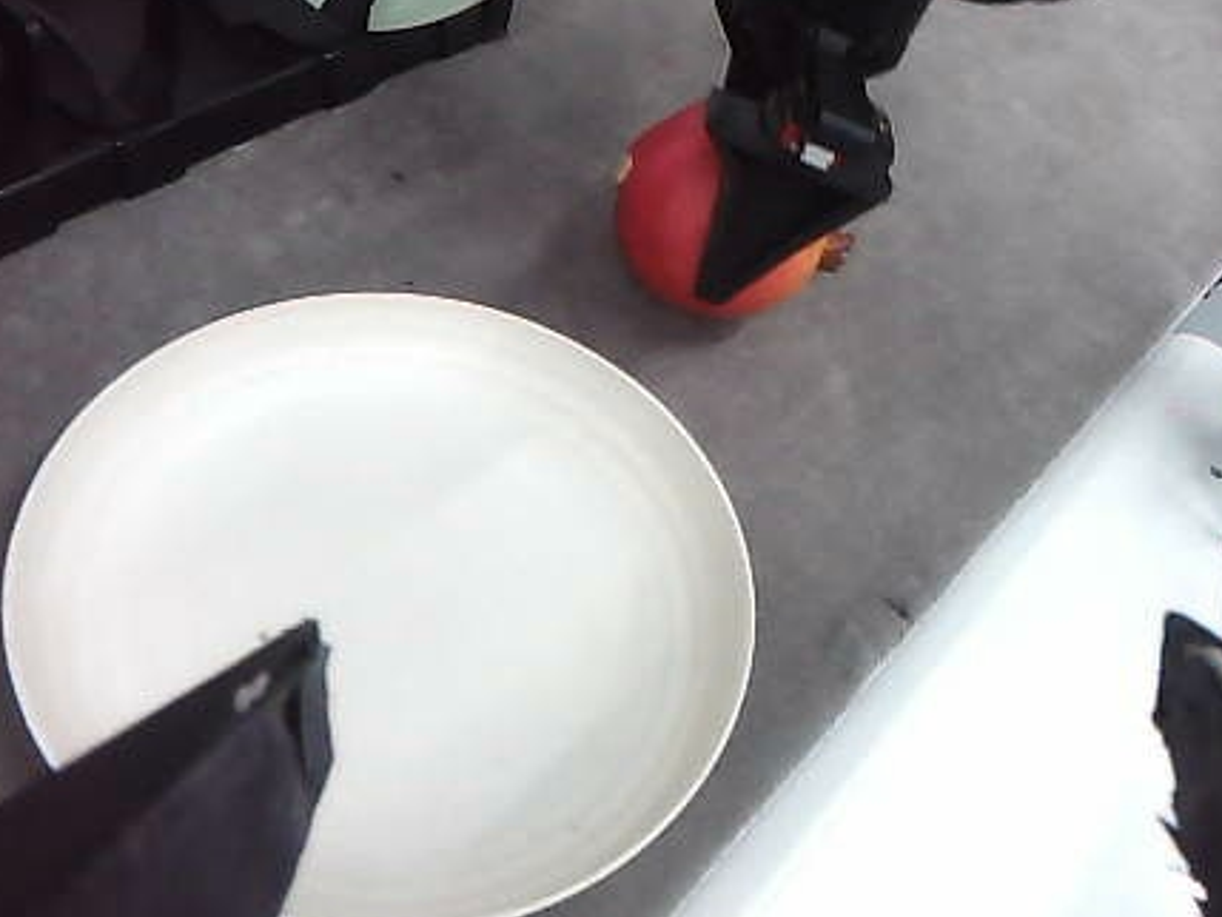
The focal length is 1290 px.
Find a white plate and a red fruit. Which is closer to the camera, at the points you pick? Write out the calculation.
White plate: pixel (414, 474), depth ≈ 41.0 cm
Red fruit: pixel (667, 175), depth ≈ 45.4 cm
Depths: 41.0 < 45.4
Answer: white plate
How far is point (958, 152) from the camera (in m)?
0.634
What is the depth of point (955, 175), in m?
0.620
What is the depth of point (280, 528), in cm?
38.2
